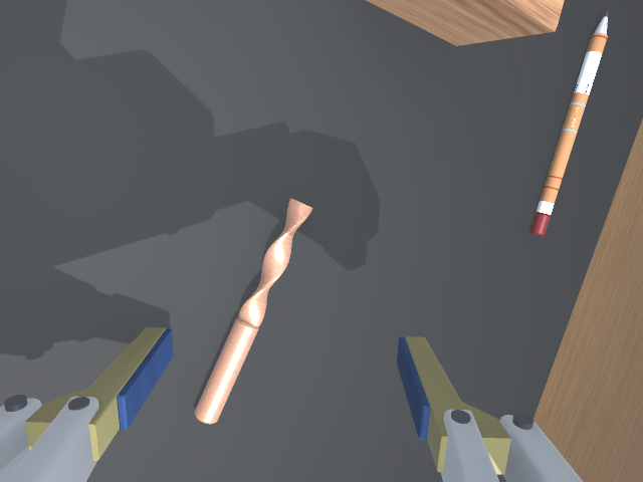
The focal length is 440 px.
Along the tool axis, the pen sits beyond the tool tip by 13 centimetres.
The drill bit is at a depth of 17 centimetres.
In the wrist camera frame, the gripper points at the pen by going up.
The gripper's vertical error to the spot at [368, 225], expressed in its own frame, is 3 centimetres up.
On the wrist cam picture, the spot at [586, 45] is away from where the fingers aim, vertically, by 11 centimetres up.
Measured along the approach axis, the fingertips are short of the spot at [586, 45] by 14 centimetres.
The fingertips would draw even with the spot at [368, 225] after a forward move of 6 centimetres.
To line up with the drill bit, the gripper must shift left.
